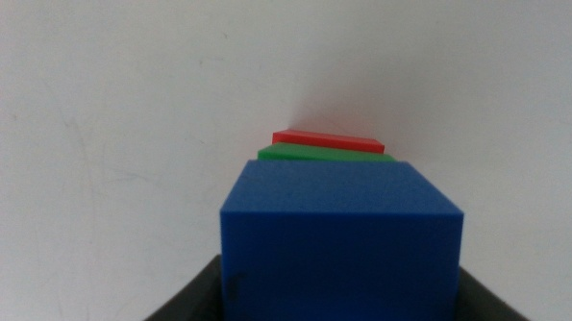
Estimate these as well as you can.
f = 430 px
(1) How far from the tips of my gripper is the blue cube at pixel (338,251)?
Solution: 3.8 cm
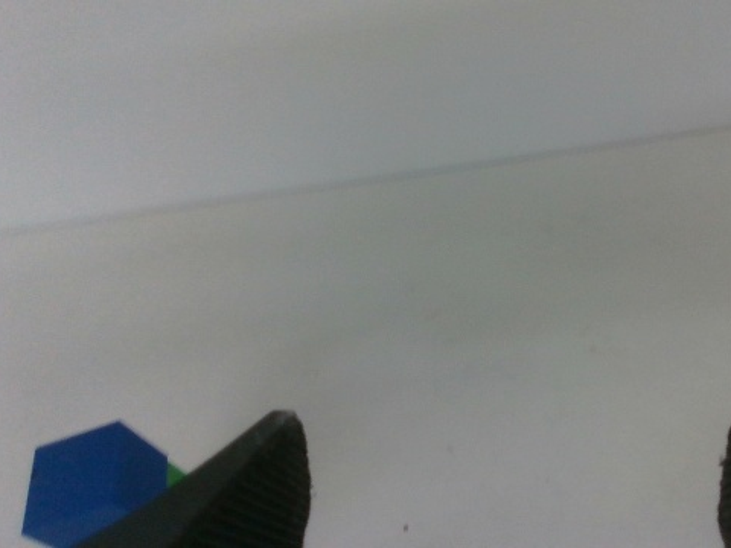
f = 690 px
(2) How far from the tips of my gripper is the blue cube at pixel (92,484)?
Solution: 34.7 cm
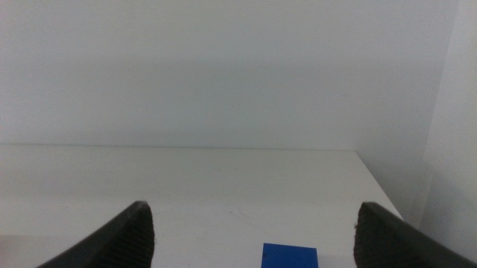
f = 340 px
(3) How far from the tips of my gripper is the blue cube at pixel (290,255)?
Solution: 23.0 cm
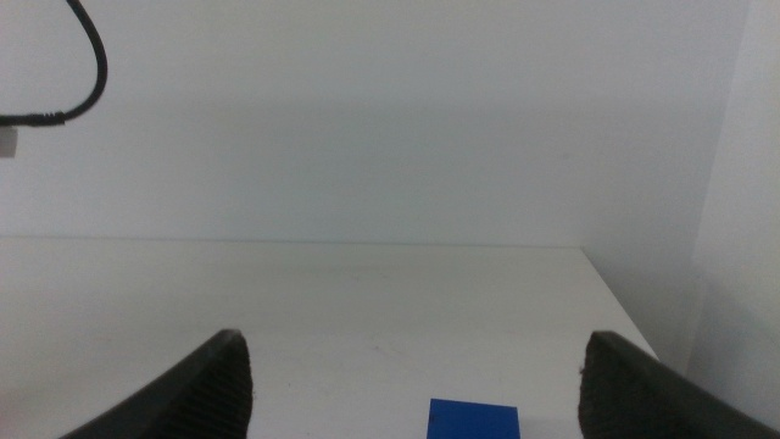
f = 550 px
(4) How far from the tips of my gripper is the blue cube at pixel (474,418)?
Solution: 22.9 cm
